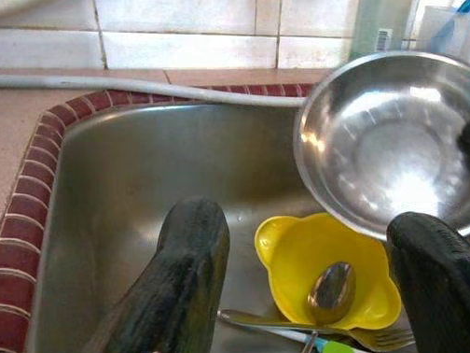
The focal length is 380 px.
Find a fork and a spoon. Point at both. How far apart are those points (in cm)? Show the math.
Fork: pixel (381, 340), depth ≈ 32.7 cm
Spoon: pixel (330, 300), depth ≈ 33.5 cm
Gap in the image plane ≈ 5.5 cm
Depth gap = 33.5 - 32.7 = 0.8 cm
Straight-line distance = sqrt(gap in the image plane^2 + depth gap^2) = sqrt(5.5^2 + 0.8^2) = 5.6 cm
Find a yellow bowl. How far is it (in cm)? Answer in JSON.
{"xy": [297, 248], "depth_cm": 34.1}
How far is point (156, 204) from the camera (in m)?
0.378
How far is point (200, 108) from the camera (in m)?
0.358
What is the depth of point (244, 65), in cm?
44.0
